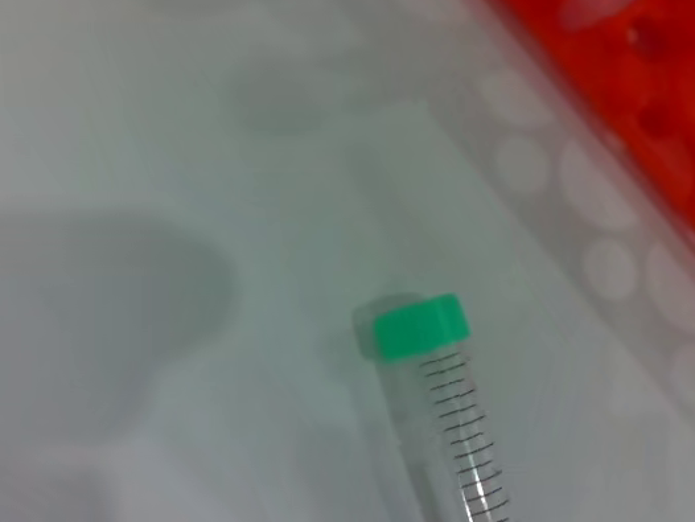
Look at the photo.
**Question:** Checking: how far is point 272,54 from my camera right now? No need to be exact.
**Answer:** 8 inches

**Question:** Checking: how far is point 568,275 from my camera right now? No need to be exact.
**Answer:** 8 inches

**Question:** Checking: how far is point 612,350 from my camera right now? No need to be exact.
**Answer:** 8 inches

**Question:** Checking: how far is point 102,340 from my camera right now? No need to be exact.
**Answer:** 6 inches

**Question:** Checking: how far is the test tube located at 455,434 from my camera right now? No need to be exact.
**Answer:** 7 inches

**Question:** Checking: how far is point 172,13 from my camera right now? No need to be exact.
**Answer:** 7 inches

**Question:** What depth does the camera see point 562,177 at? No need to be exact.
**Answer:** 8 inches

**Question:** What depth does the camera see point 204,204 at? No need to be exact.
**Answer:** 7 inches

